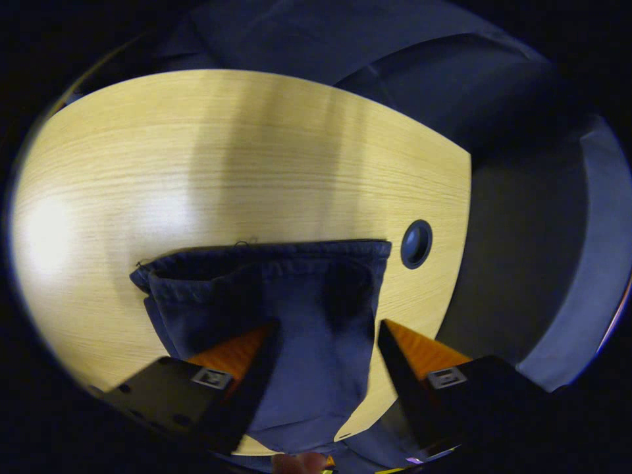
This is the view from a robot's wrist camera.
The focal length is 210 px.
Operator: Which is at less depth: the spot at (x=447, y=125) or the spot at (x=478, y=128)?
Robot: spot at (x=478, y=128)
Operator: Is the spot at (x=451, y=137) in excess of 6 inches from the lens? (Y/N)
Robot: Y
Operator: Where along the depth axis is the spot at (x=443, y=108), counting from the camera? Use inches.
Robot: 10.7
Operator: Could you estimate how far the spot at (x=453, y=110) is from the camera? Use inches.
Robot: 10.3
Operator: Depth estimate for the spot at (x=476, y=122), please. Use inches.
Robot: 9.4
